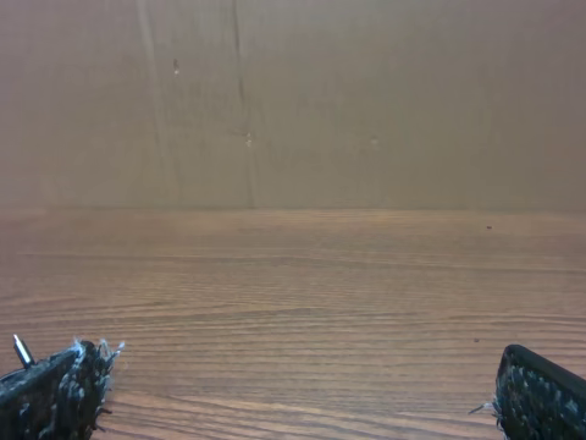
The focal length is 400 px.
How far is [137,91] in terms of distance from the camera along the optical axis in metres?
0.618

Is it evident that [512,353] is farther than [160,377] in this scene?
No

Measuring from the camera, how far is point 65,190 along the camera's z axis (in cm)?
71.4

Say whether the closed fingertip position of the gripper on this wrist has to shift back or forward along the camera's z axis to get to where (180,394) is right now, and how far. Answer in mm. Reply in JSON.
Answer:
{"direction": "forward", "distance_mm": 229}

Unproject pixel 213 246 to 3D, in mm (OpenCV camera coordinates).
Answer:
(-110, 36, 552)

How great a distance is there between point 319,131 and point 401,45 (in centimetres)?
16.2

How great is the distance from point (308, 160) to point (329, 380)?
36.7cm

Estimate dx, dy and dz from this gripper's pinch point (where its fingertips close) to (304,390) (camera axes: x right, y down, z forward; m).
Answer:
(0.006, 0.102, 0.223)

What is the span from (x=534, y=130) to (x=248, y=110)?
1.352 feet

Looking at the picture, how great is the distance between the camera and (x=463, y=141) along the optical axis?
0.564 meters

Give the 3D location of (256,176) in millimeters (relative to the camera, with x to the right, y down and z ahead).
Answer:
(-57, -70, 641)

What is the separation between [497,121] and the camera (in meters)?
0.545

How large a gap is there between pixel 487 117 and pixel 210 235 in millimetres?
428

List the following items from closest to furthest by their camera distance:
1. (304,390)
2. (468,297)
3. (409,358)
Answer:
1. (304,390)
2. (409,358)
3. (468,297)

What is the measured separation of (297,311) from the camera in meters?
0.409

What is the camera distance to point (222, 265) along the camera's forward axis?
50.2 centimetres

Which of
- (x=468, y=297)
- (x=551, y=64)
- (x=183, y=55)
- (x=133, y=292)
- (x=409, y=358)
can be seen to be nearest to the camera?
(x=409, y=358)

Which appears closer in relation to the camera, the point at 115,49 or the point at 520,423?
the point at 520,423

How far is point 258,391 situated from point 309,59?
436 mm

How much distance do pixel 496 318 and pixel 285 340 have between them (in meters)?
0.205

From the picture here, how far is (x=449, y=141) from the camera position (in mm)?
567

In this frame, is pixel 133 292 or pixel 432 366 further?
pixel 133 292

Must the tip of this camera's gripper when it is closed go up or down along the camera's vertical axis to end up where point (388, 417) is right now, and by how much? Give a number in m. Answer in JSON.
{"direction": "down", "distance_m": 0.111}

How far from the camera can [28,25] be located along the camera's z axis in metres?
0.605

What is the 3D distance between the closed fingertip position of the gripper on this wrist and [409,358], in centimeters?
27.6

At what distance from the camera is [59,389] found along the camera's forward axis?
0.257 feet

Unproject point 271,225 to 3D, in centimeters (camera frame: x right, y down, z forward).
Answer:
(-3.1, 0.8, 59.6)
